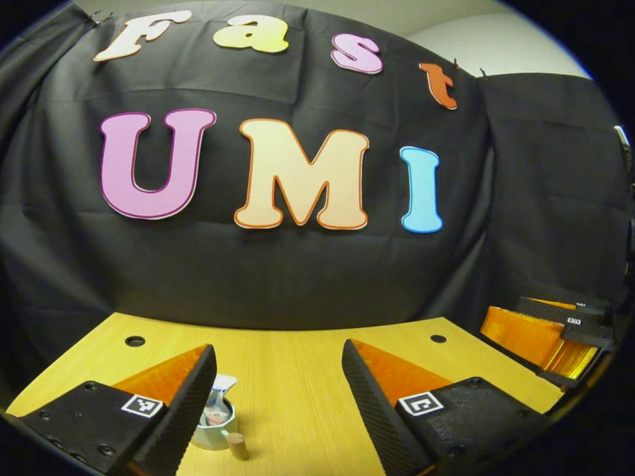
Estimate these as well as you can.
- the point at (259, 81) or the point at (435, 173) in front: The point at (259, 81)
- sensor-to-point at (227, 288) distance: 57.5 cm
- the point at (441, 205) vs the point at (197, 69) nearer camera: The point at (197, 69)
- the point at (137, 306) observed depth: 50.6 cm
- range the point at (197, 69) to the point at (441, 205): 87.0 cm
